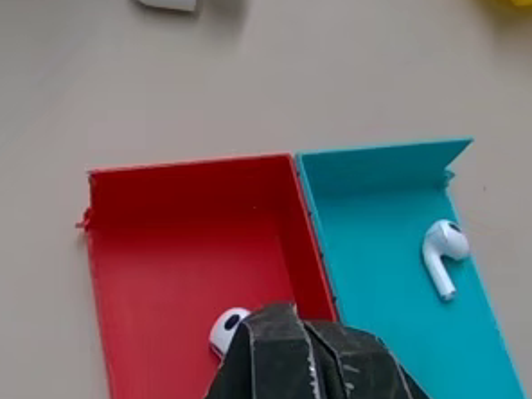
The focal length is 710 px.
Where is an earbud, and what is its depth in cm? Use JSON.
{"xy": [446, 239], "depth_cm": 27.2}
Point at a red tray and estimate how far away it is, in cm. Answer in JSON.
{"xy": [198, 239], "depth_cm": 26.3}
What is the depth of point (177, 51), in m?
0.304
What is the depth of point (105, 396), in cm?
23.7
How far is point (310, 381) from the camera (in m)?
0.072
